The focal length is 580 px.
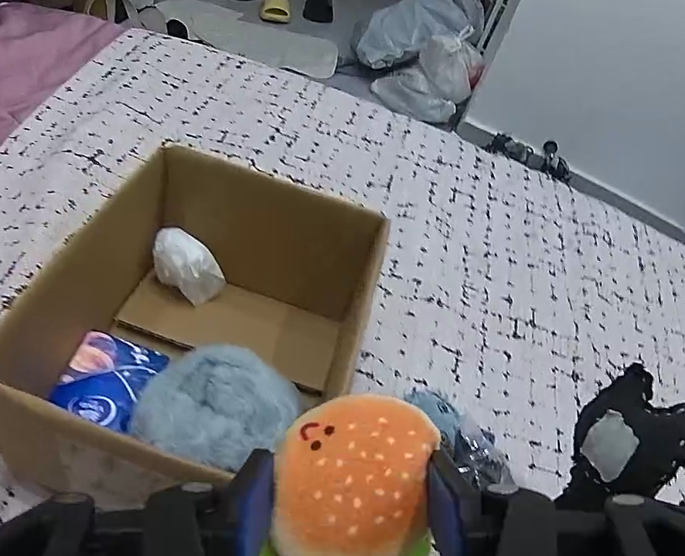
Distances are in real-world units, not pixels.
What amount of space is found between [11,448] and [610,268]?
558 millimetres

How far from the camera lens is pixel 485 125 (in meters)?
1.586

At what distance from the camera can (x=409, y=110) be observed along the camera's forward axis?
5.236ft

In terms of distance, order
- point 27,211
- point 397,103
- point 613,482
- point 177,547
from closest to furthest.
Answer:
1. point 177,547
2. point 613,482
3. point 27,211
4. point 397,103

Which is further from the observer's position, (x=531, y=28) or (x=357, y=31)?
(x=357, y=31)

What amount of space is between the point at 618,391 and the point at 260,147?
42.1 centimetres

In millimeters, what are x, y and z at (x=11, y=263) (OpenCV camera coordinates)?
(-226, -14, 349)

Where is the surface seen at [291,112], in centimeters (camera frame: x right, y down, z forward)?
(-5.4, -17.9, 60.0)

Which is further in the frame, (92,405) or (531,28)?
(531,28)

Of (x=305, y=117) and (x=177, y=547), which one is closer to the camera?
(x=177, y=547)

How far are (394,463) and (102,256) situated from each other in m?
0.234

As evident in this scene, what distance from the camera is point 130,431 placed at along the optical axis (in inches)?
9.38

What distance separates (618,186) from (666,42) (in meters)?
0.474

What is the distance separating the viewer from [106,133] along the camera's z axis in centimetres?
48.7

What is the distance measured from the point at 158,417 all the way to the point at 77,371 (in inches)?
3.14

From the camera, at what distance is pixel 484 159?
2.090 feet

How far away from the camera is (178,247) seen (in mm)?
349

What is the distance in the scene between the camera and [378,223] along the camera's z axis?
0.344 metres

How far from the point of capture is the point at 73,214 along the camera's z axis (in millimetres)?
400

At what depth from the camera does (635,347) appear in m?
0.488

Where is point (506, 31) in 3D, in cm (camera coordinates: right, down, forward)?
(43.3, -67.1, 140.5)

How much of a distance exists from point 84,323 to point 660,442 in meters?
0.289

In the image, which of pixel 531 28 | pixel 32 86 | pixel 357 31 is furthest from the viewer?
pixel 357 31
